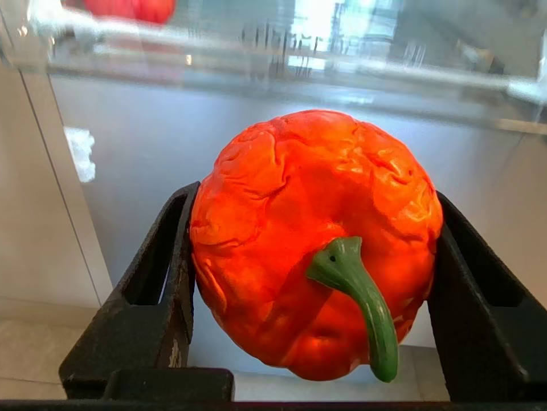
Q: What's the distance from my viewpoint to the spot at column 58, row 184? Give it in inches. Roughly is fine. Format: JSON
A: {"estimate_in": 26}
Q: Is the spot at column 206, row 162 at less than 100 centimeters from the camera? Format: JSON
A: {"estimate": true}
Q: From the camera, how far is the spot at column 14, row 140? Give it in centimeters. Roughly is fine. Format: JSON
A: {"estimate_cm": 61}
